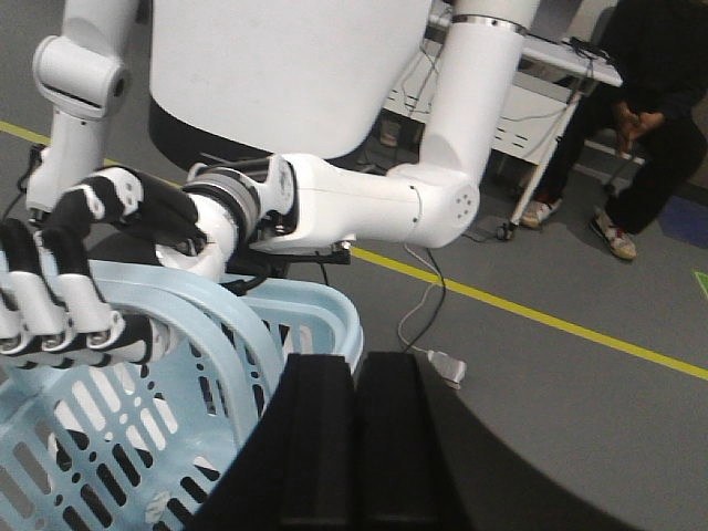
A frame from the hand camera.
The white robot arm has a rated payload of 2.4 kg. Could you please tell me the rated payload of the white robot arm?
The white robot arm has a rated payload of 2.4 kg.
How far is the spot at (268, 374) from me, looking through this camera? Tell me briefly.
Depth: 12.3 inches.
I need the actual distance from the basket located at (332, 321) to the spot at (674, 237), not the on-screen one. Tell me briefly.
120.3 inches
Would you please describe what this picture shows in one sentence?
A white robot with a black-and-white hand reaches over a light-blue slotted basket on a grey floor with a yellow line, while a person in dark clothes is partly visible in the background.
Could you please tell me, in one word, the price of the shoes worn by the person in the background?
Unknown
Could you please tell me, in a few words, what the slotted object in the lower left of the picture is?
A light-blue plastic basket
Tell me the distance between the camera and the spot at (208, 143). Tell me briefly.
About 23.8 inches.
